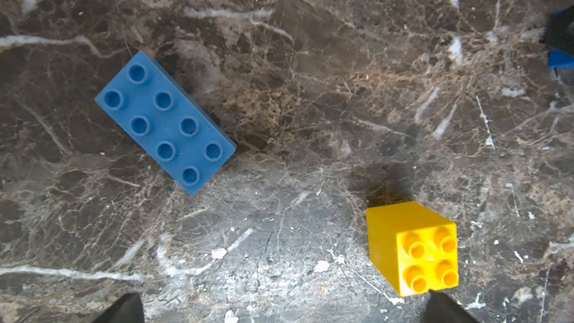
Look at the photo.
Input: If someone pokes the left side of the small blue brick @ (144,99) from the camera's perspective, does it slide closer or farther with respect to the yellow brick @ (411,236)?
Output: closer
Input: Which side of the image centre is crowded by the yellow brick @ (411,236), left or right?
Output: right
